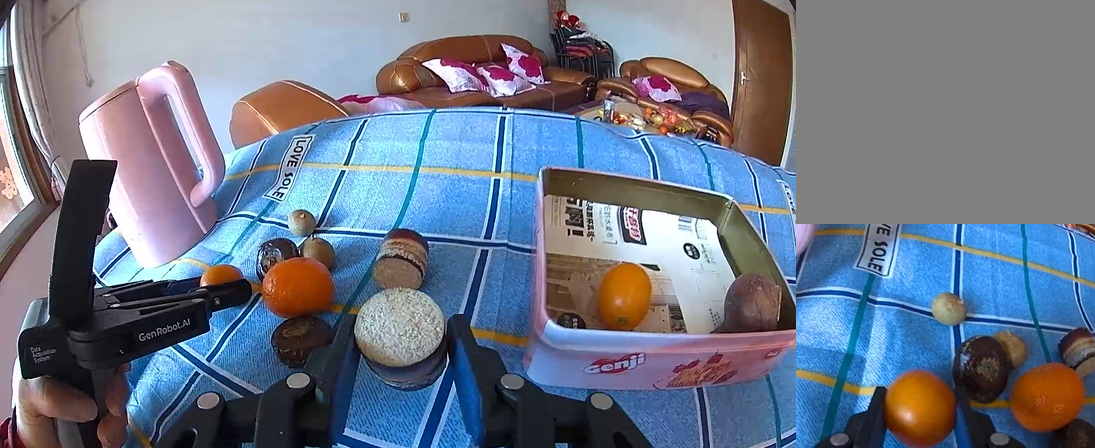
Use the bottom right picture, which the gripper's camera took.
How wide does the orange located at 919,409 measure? About 3.6 cm
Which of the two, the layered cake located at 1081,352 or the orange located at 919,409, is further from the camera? The layered cake
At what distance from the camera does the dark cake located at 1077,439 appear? About 10.7 cm
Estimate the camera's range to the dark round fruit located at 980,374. About 13.7 cm
